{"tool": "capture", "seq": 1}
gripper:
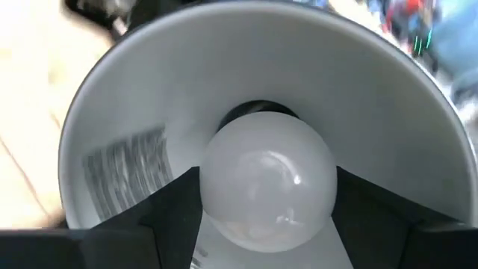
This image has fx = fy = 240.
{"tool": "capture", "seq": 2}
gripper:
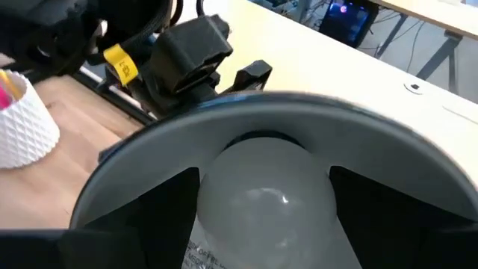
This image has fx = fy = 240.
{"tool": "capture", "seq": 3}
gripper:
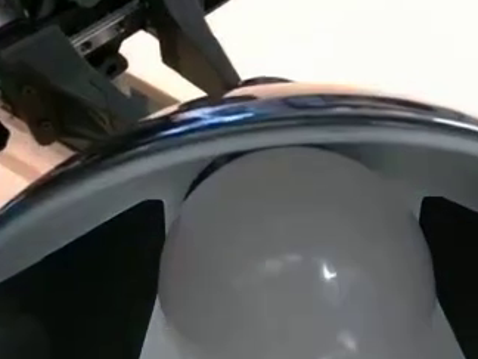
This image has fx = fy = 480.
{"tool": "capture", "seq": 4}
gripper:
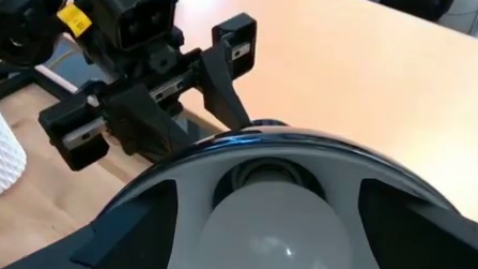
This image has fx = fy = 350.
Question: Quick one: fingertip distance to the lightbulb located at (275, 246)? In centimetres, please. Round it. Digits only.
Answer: 3

